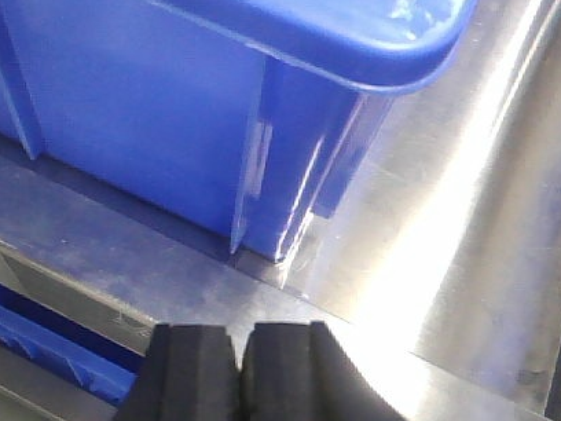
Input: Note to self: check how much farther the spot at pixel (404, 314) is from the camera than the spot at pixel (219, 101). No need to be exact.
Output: 9 centimeters
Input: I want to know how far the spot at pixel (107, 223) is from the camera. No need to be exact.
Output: 29 centimeters
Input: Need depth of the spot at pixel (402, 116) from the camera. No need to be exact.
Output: 36 centimeters
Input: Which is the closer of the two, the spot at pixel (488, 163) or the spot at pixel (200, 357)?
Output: The spot at pixel (200, 357)
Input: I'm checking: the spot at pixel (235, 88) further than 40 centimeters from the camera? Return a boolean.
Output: False
